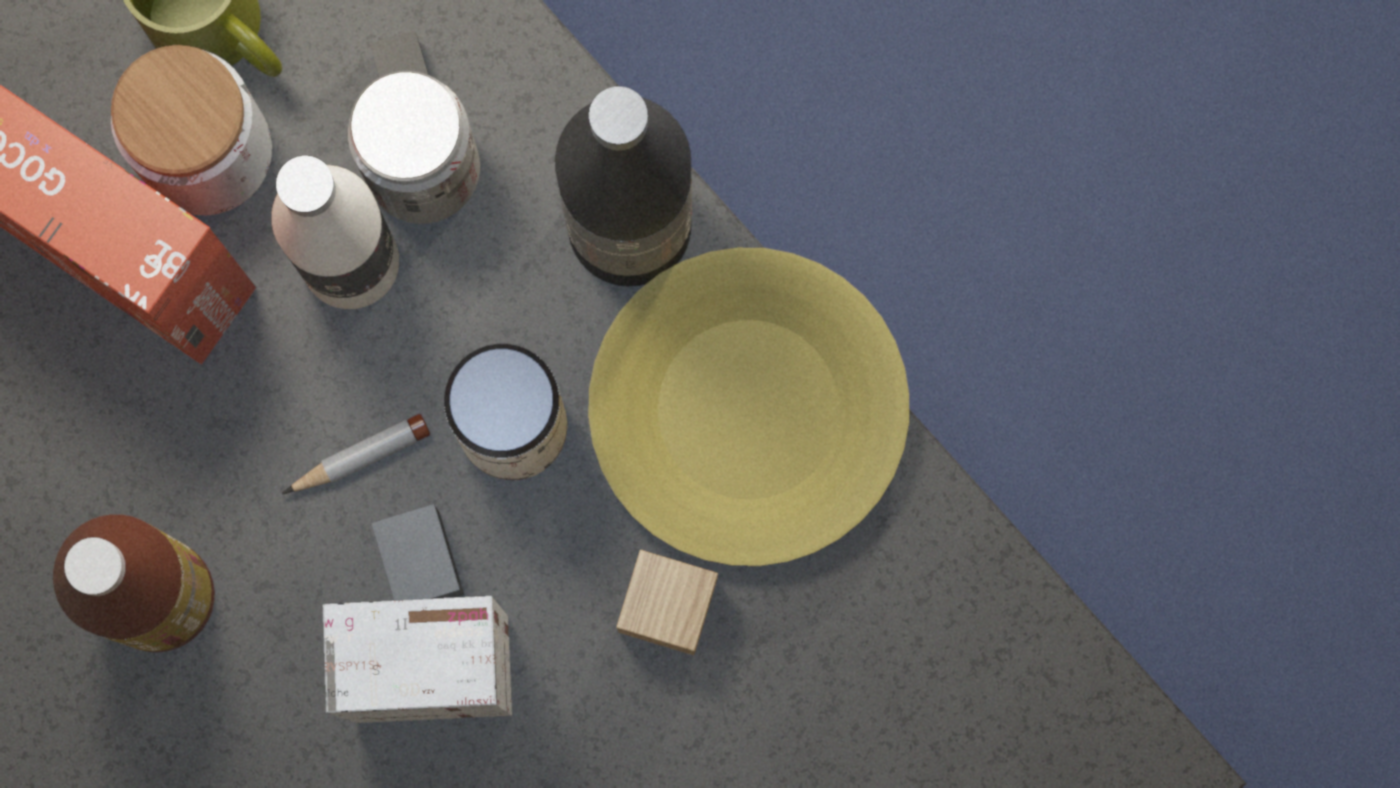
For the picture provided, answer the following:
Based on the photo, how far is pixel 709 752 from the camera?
1.910 meters

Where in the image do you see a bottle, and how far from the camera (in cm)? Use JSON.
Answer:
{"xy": [334, 233], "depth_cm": 178.0}

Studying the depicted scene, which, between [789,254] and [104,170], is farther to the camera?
[789,254]

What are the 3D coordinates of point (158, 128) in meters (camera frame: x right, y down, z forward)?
(-0.313, -0.153, 1.844)

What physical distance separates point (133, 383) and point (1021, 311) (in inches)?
39.15

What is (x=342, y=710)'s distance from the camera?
1756 mm

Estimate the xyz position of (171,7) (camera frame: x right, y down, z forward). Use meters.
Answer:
(-0.326, -0.238, 1.969)

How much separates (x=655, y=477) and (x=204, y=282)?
11.71 inches

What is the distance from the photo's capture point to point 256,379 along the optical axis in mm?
1941

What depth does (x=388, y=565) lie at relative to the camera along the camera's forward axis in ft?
6.171

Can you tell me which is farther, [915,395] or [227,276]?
[915,395]

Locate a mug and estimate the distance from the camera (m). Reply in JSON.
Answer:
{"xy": [212, 34], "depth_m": 1.890}

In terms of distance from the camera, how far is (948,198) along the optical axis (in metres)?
2.731

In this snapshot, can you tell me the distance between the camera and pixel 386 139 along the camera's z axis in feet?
6.026

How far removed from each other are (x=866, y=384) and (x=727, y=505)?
11.1 centimetres

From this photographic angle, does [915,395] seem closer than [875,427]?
No

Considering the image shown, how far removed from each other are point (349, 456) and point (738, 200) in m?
0.870

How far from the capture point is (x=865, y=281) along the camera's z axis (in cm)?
272.0

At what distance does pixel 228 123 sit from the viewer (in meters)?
1.845
